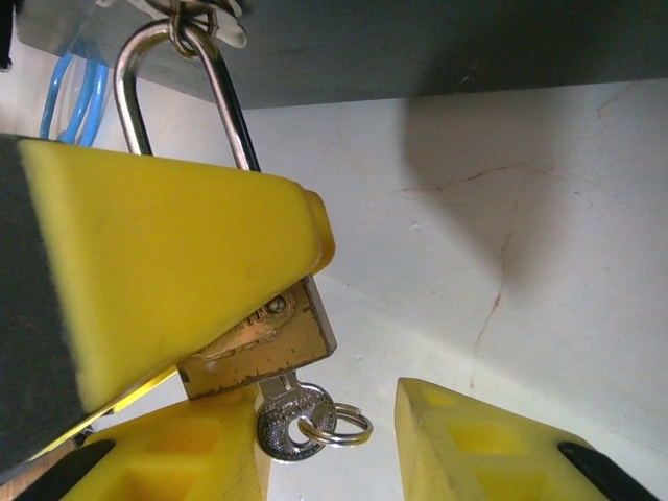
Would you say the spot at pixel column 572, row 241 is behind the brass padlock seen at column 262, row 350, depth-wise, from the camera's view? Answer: Yes
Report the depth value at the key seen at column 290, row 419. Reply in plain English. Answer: Estimated at 0.077 m.
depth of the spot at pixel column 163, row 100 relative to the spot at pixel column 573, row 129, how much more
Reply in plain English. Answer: About 0.167 m.
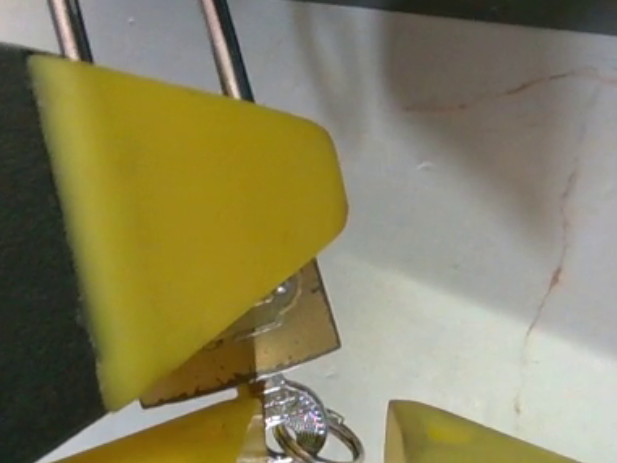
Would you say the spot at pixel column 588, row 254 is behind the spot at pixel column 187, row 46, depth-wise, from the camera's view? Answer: No
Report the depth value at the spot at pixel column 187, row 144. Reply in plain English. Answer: Estimated at 0.066 m.
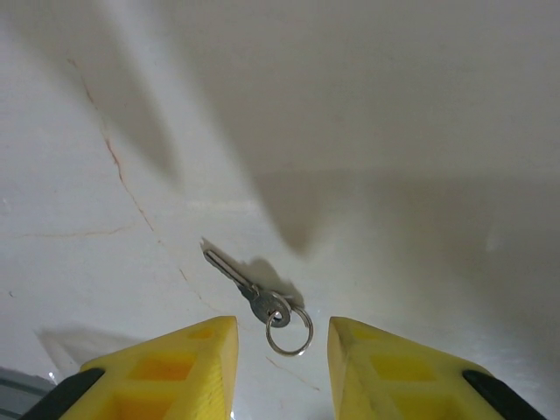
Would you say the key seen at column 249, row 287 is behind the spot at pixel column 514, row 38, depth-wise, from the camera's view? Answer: Yes
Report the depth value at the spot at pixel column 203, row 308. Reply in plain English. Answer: Estimated at 0.119 m.
